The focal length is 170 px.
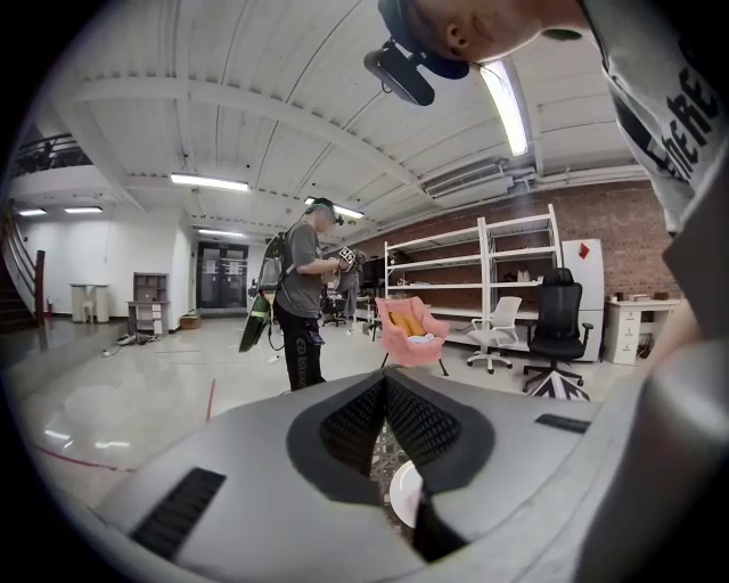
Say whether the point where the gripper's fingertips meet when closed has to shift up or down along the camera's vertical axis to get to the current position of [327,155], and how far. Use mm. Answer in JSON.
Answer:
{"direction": "up", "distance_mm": 1882}

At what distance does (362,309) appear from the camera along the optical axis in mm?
4022

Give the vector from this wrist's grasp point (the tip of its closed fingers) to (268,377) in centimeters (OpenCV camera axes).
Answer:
(-106.0, 82.9, 131.9)

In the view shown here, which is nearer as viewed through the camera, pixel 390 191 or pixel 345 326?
pixel 390 191

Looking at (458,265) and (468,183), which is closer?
(468,183)

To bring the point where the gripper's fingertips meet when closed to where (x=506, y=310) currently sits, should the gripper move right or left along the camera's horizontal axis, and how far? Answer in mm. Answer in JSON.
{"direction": "right", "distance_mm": 1476}

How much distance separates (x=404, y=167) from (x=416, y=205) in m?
1.148

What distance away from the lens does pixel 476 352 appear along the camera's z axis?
1768 mm

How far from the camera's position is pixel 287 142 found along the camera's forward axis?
5.270 ft

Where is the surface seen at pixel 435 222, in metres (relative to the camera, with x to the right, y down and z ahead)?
(1.231, -1.335, 3.199)

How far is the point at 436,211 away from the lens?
10.294 ft

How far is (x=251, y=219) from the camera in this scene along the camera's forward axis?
347.3 centimetres

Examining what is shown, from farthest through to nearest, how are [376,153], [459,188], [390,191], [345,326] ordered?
[345,326]
[390,191]
[459,188]
[376,153]

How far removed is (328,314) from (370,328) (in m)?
1.453

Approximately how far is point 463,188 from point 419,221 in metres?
1.277

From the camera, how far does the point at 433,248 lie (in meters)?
3.108

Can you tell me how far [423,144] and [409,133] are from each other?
25.4 centimetres

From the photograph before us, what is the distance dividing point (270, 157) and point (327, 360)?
2.828 m

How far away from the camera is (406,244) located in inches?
118.88

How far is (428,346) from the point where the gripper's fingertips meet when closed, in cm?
155.3

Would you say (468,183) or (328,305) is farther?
(328,305)

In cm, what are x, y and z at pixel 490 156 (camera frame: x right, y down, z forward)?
(154.3, -176.7, 166.8)

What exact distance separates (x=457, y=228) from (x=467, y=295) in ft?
4.228

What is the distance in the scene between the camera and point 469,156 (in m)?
1.831

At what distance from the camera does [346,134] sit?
1.585 meters

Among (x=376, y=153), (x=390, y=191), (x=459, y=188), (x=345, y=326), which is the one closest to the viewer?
(x=376, y=153)

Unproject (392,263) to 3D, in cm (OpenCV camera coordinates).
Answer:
(34.7, -48.5, 322.0)
